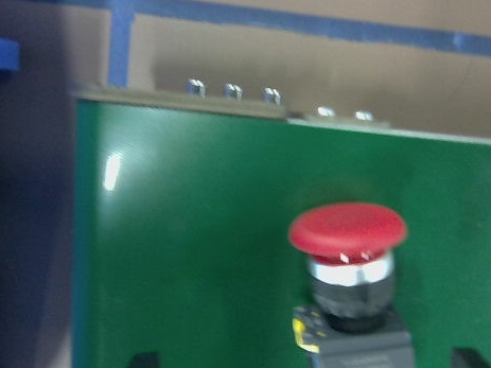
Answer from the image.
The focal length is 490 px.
Operator: I need the length of the red button @ (355,230). (Unit: mm)
Robot: 44 millimetres
Operator: will need to grip the red button @ (355,230), how wide is it
(Unit: mm)
Robot: 22 millimetres
